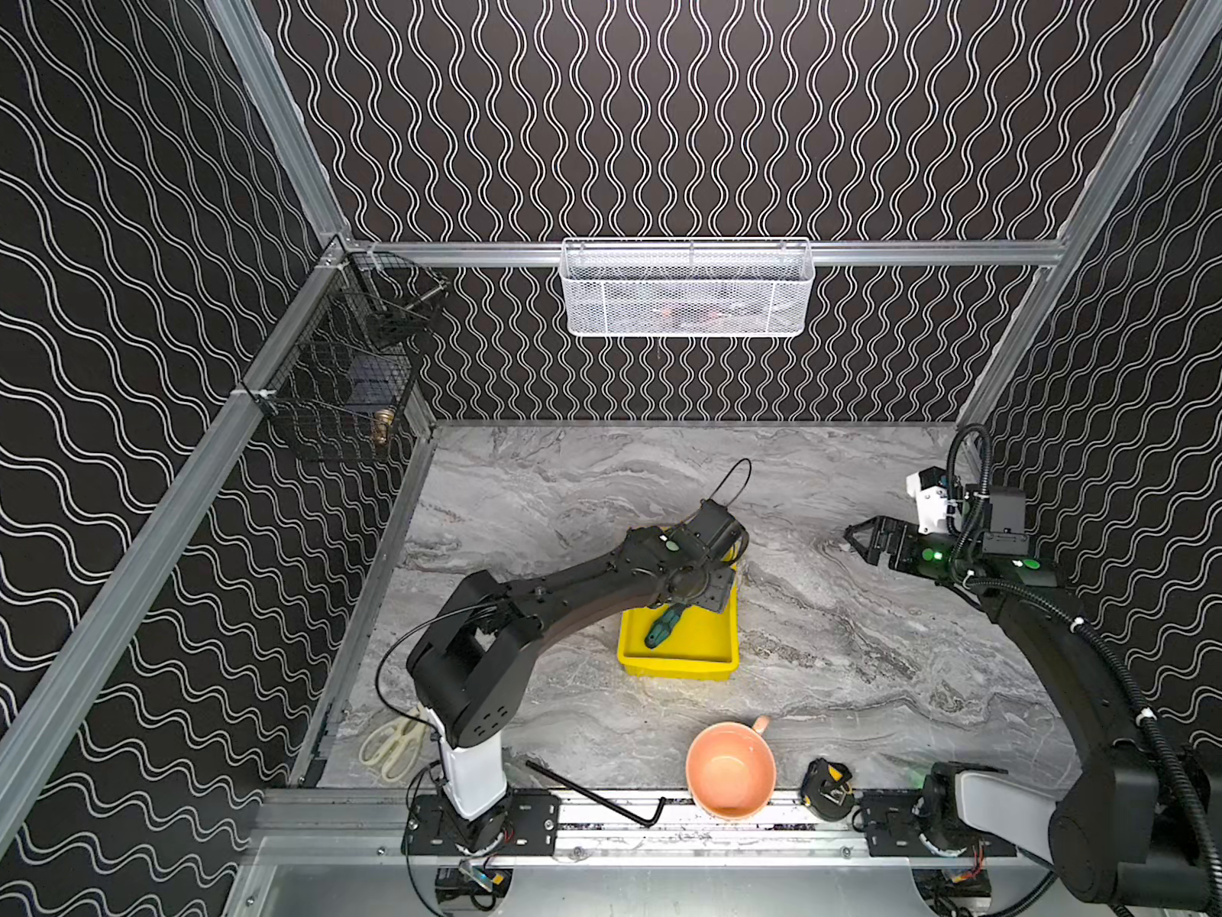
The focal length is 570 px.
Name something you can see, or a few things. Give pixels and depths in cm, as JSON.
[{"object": "pink ceramic mug", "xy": [730, 767], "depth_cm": 80.2}, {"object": "black allen key", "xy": [649, 822], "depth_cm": 76.3}, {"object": "aluminium front rail", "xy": [1055, 831], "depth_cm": 46.7}]
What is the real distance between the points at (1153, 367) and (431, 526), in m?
1.171
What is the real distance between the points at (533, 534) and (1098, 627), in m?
0.940
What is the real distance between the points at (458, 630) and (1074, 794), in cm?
51.4
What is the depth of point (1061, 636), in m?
0.515
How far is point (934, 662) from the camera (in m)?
0.906
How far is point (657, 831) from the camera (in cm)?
76.7
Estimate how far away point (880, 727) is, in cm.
84.6
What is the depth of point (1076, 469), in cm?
92.6
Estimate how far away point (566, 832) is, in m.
0.762
